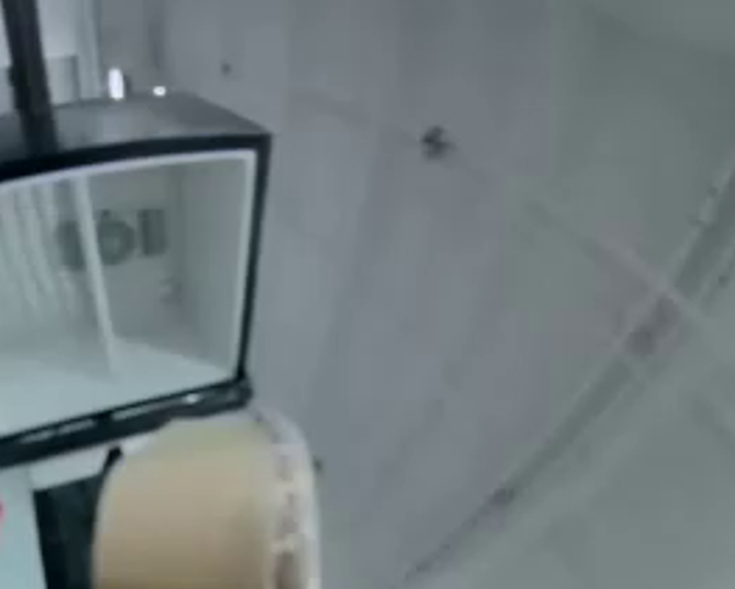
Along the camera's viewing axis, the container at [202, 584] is 6.5 cm out.
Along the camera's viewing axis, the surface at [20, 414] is 47.1 cm out.
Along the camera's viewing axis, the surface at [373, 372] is 413.1 cm out.
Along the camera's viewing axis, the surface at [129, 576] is 6.2 cm out.
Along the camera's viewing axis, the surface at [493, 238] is 307.2 cm out.
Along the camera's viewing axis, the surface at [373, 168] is 371.8 cm out.
